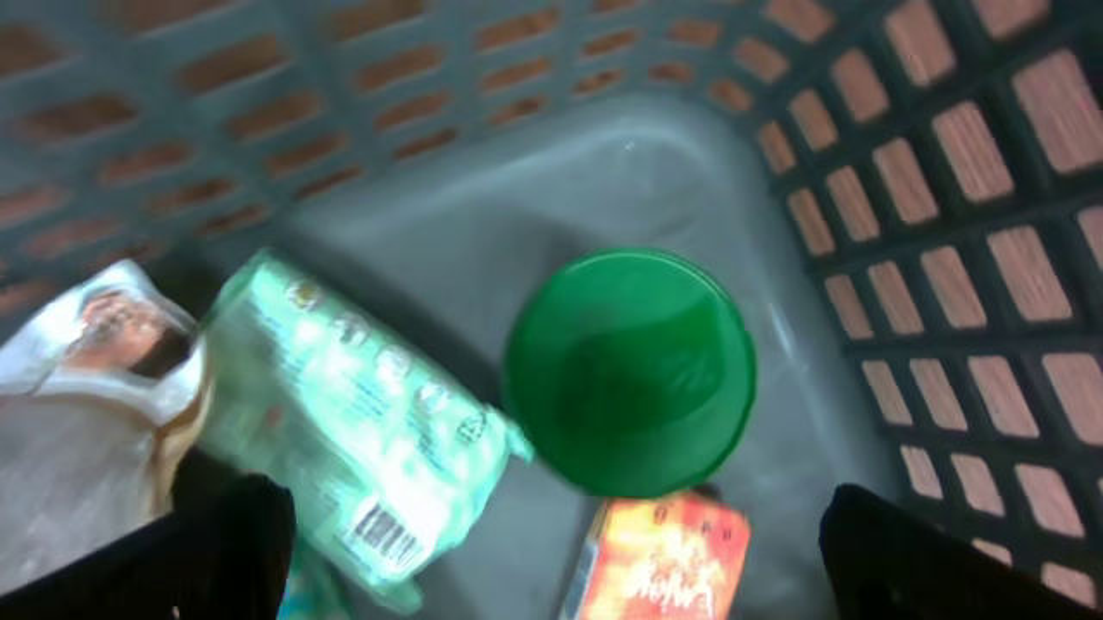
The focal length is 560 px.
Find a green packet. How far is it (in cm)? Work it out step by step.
Pixel: (371, 431)
Edges: (205, 333), (469, 530)
Size in pixels = sqrt((469 - 205)^2 + (530 - 333)^2) = 329 px
Physical size ≈ 11.4 cm
Distance from the camera = focal length * physical size / size in pixels = 560 * 11.4 / 329 = 19.4 cm
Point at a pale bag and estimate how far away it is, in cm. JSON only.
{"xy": [95, 372], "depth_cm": 16.0}
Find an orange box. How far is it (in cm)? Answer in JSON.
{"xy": [664, 553], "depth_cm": 19.6}
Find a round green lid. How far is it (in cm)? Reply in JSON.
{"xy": [629, 372], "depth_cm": 14.4}
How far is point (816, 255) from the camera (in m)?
0.22
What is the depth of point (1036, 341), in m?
0.15
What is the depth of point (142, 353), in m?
0.17
